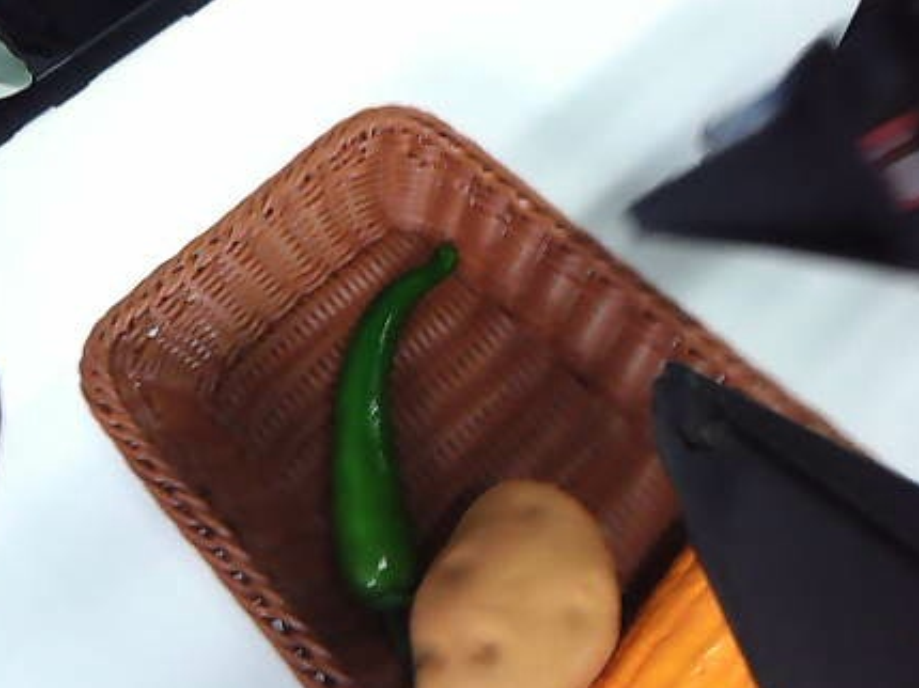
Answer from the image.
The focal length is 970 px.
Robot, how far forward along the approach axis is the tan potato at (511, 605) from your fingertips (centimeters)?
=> Roughly 14.0 cm ahead of the tips.
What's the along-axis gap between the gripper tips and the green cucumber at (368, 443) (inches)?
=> 8.7 in from the fingertips.
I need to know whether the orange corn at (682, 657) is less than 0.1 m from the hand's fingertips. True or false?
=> False.
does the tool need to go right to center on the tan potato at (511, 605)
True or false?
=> True.
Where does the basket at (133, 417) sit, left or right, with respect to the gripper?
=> Left, as far as I can tell.
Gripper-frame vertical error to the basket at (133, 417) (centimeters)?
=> The up/down offset of the basket at (133, 417) from the tool axis, in the gripper's own frame, is 14.3 cm down.
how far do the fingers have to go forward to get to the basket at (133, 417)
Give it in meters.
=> Roughly 0.218 m.
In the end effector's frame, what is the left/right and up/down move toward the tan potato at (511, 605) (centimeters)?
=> Move the gripper 6.0 cm right and 16.6 cm down.
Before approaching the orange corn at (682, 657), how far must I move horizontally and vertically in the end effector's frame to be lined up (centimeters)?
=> It's 11.4 cm right and 17.6 cm down.
